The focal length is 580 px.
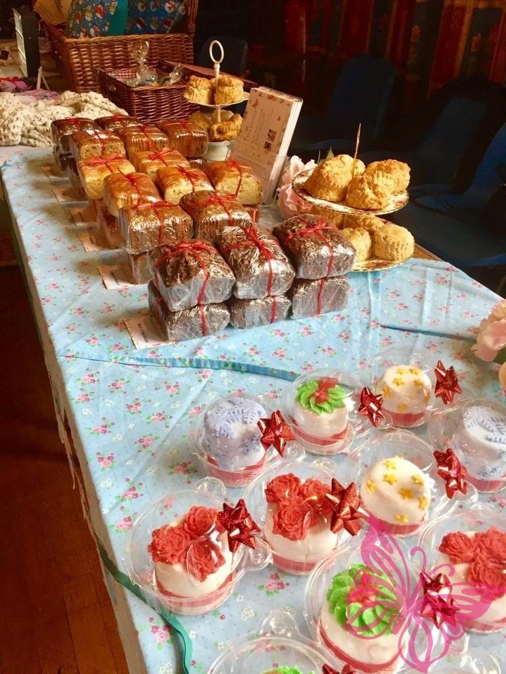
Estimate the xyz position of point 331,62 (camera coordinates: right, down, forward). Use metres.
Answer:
(0.54, -1.89, 3.96)

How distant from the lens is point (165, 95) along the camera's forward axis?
230 centimetres

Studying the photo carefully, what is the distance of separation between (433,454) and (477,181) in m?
1.96

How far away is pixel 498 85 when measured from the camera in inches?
102

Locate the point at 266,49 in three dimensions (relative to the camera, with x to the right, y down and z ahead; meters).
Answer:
(0.10, -2.22, 4.46)

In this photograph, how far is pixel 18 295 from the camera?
2.76 m

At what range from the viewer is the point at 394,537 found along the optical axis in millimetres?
815

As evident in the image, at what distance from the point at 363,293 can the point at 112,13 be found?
2329 mm

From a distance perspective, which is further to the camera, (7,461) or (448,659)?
(7,461)

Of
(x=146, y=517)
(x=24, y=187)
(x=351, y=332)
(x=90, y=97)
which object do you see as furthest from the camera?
(x=90, y=97)

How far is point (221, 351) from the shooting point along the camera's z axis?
1.19 meters

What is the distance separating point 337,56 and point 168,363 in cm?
339

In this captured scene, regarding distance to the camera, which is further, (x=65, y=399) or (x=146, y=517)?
(x=65, y=399)

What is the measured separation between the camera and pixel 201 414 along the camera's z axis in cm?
103

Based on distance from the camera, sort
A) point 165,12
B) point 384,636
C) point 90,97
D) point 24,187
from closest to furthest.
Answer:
point 384,636 → point 24,187 → point 90,97 → point 165,12

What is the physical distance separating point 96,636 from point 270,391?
88cm

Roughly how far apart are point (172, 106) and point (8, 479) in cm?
156

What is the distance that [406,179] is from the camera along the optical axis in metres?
1.56

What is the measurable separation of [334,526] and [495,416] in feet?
1.23

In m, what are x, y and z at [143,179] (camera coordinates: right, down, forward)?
(-0.29, -0.42, 1.52)

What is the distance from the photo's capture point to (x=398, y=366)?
1.07 m

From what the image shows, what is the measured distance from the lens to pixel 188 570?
71 cm

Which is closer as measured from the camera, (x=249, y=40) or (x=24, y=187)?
(x=24, y=187)
